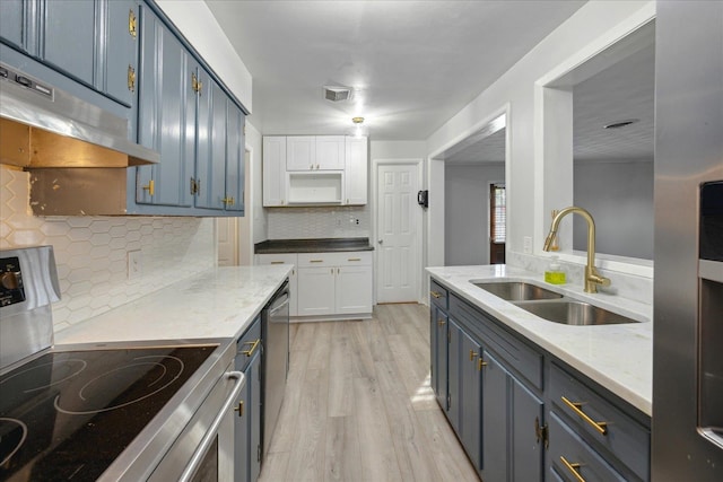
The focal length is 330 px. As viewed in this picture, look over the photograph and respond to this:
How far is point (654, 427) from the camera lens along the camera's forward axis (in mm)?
594

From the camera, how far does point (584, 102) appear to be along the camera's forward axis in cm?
323

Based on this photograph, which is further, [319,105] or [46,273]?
[319,105]

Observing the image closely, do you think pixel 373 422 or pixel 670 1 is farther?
pixel 373 422

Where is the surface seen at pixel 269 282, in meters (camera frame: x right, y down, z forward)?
(-0.57, 0.26, 2.02)

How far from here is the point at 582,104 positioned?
3.29 meters

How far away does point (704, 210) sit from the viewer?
19.5 inches

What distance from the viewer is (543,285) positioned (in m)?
1.87

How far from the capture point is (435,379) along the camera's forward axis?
2311 millimetres

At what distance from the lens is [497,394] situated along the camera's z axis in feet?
4.49

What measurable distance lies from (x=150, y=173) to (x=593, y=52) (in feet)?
7.29

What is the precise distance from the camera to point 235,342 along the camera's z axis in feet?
3.67

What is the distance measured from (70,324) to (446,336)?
1828 millimetres

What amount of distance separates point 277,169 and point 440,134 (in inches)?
86.9

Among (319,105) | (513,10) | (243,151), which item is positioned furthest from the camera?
(319,105)

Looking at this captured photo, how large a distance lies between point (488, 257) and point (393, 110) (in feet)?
13.1

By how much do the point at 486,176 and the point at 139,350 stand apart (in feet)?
20.8

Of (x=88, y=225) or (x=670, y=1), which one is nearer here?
(x=670, y=1)

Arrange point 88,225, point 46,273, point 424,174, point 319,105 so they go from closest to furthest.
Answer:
point 46,273 < point 88,225 < point 319,105 < point 424,174

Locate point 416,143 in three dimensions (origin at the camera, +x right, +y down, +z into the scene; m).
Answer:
(0.82, -1.45, 4.89)

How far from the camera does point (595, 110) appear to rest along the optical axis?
3428mm

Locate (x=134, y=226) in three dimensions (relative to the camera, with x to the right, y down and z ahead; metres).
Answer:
(-1.10, -0.07, 1.59)

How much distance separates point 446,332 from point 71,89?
2.00m
